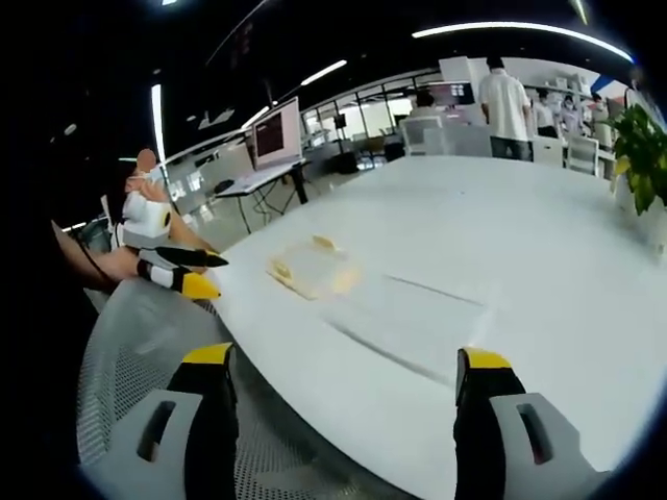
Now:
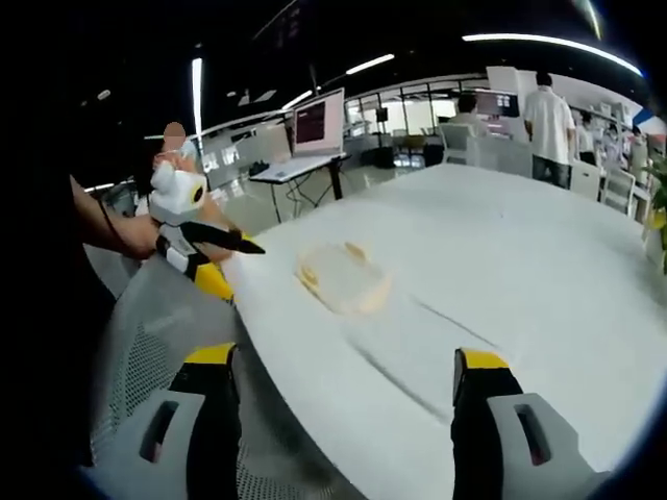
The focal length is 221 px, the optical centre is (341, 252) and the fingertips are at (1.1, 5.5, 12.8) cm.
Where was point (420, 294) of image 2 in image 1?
[390, 270]
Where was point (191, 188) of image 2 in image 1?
[161, 212]
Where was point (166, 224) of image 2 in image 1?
[143, 249]
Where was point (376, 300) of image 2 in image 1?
[349, 282]
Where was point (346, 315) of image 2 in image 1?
[320, 299]
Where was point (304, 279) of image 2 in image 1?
[277, 275]
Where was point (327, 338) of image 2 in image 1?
[305, 322]
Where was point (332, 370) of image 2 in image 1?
[314, 350]
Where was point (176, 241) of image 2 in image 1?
[157, 260]
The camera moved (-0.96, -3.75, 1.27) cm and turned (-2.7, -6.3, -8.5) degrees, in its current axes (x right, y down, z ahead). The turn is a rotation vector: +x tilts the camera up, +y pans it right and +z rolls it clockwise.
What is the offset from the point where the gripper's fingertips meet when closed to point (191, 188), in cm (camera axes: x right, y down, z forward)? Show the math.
Same point in image 1: (161, 212)
Lens distortion: too large to triangulate
Depth ≈ 23.0 cm
Right of the camera ≈ -19.5 cm
Down from the camera ≈ -8.5 cm
From the fingertips = (right, down, depth) − fingertips = (-19.5, -8.5, 23.0) − (1.1, 5.5, 12.8) = (-20.6, -14.0, 10.2) cm
Between the fingers? no
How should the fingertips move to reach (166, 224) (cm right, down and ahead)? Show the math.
Same point in image 1: (143, 249)
Lens distortion: too large to triangulate
Depth ≈ 21.7 cm
Right of the camera ≈ -22.6 cm
Down from the camera ≈ -3.7 cm
From the fingertips = (right, down, depth) − fingertips = (-22.6, -3.7, 21.7) − (1.1, 5.5, 12.8) = (-23.7, -9.2, 8.9) cm
Between the fingers? no
